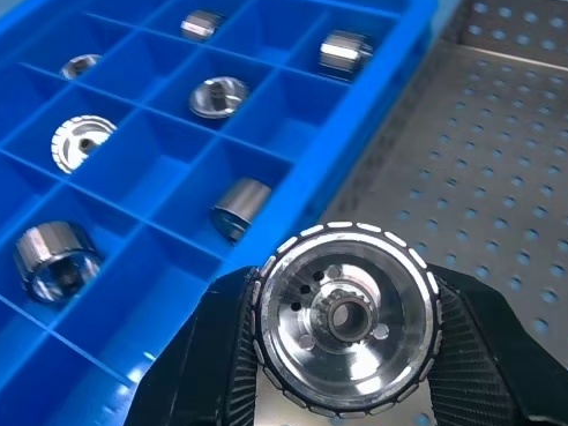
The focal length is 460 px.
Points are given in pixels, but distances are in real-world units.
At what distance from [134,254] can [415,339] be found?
0.521 ft

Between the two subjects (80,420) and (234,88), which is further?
(234,88)

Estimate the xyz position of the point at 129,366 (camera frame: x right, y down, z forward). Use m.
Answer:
(-0.071, 0.071, 0.209)

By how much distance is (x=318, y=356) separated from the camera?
87 millimetres

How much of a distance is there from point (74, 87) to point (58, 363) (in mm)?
164

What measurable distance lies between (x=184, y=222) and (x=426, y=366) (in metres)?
0.174

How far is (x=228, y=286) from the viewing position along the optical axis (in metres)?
0.083

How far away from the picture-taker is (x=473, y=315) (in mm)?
72

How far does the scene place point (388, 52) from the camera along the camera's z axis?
0.238 m

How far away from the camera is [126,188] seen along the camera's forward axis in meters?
0.265

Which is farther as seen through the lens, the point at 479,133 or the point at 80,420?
the point at 479,133

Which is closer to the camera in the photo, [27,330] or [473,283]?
[473,283]

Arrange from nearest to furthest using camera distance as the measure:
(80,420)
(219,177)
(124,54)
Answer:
(80,420) → (219,177) → (124,54)

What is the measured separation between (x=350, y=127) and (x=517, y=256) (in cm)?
10.8

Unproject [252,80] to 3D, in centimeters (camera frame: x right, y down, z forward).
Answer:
(-1.9, -7.9, 27.8)

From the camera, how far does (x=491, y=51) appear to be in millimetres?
325

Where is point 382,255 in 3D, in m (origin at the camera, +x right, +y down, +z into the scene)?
(0.019, 0.008, 0.088)

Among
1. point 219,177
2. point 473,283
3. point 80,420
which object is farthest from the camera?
point 219,177

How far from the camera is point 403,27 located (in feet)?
0.818

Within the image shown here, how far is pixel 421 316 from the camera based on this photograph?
0.272 ft

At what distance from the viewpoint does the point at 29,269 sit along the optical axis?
0.203 meters

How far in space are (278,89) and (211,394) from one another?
0.747 feet

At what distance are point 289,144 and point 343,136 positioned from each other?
72mm
